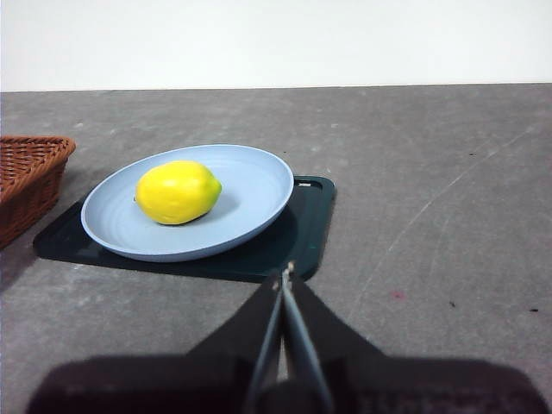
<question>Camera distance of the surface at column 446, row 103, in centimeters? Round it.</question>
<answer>61 cm</answer>
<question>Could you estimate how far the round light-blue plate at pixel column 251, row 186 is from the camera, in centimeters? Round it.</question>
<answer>41 cm</answer>
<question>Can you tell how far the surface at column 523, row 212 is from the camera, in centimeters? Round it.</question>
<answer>36 cm</answer>
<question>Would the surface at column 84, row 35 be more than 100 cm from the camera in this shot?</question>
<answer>nope</answer>
